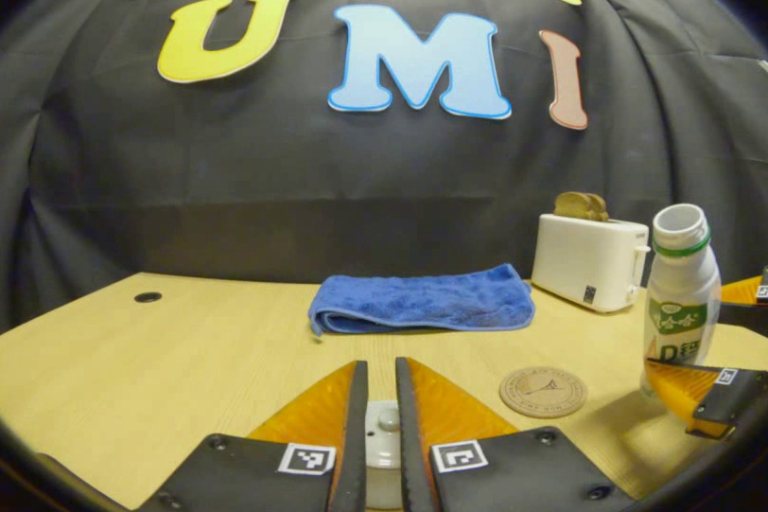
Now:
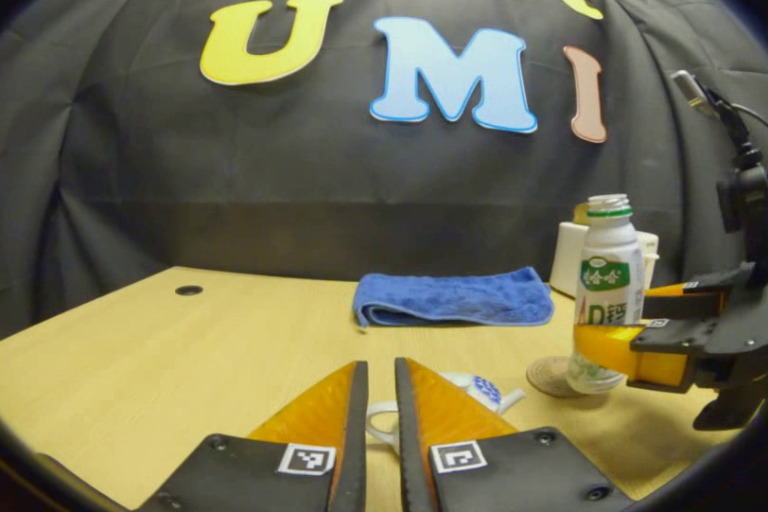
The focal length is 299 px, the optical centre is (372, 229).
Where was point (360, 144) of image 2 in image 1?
[320, 137]
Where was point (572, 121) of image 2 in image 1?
[550, 107]
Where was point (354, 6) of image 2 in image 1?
out of view
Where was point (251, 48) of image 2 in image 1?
[207, 44]
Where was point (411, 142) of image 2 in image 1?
[374, 133]
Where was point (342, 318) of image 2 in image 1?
[299, 325]
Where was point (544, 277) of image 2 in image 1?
[524, 275]
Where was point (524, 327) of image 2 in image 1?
[500, 332]
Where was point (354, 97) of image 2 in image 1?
[313, 89]
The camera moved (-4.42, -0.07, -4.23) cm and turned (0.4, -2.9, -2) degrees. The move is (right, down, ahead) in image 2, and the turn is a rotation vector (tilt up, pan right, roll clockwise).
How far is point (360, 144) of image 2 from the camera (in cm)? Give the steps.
Match in image 1: (320, 137)
Lens distortion: too large to triangulate
Estimated depth ~ 60.7 cm
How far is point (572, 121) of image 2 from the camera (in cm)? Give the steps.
Match in image 1: (550, 107)
Lens distortion: too large to triangulate
Estimated depth ~ 58.1 cm
